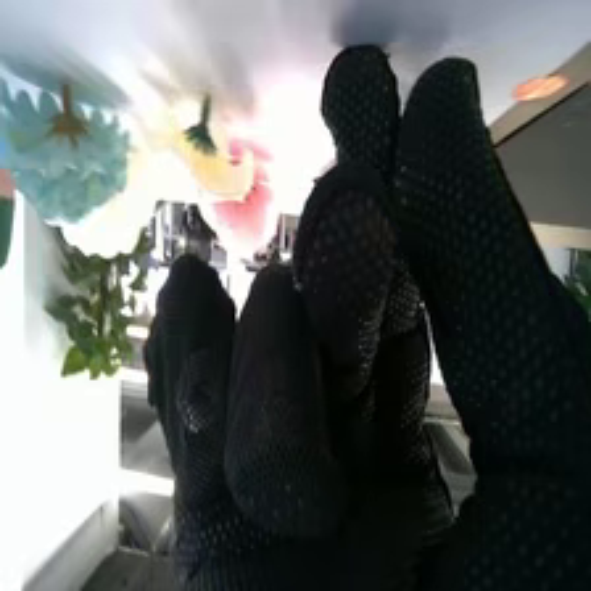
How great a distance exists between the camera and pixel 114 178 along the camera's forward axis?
0.447ft

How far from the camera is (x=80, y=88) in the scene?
13.2 cm

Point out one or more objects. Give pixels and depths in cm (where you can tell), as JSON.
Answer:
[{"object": "pale blue flower", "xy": [64, 151], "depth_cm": 12.4}, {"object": "pink flower", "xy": [246, 212], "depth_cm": 17.7}, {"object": "yellow flower", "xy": [209, 162]}]

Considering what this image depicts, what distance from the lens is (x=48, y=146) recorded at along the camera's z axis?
0.12m

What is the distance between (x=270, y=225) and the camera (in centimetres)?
18.7

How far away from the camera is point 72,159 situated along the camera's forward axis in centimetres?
12.5
